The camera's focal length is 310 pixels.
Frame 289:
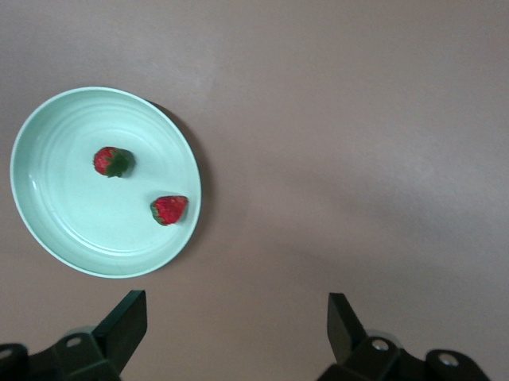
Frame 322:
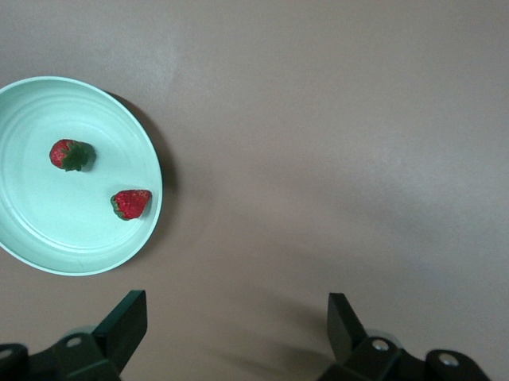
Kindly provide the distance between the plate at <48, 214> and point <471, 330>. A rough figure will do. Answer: 0.49 m.
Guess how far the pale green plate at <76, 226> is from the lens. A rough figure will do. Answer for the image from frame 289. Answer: 0.34 m.
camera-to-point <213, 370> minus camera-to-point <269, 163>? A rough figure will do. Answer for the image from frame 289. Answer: 0.06 m.
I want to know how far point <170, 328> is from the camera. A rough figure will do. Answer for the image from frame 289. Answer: 0.37 m.
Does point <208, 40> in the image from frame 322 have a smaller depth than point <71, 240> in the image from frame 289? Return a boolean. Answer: True
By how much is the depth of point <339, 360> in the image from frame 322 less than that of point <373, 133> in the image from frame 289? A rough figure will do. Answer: 0.19 m.
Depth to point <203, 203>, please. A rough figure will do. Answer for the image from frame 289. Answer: 0.33 m.
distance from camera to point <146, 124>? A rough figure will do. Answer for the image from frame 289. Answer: 0.31 m.
